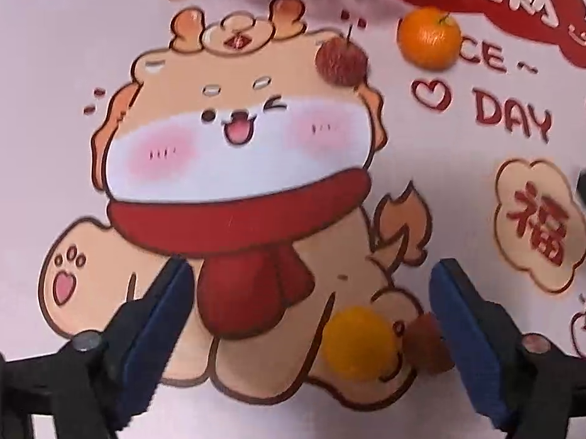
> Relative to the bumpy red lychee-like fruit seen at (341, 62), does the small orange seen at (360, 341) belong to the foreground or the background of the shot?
the foreground
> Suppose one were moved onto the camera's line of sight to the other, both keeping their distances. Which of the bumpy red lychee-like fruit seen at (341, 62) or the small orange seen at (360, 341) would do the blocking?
the small orange
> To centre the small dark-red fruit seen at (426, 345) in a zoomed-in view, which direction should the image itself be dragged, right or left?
left
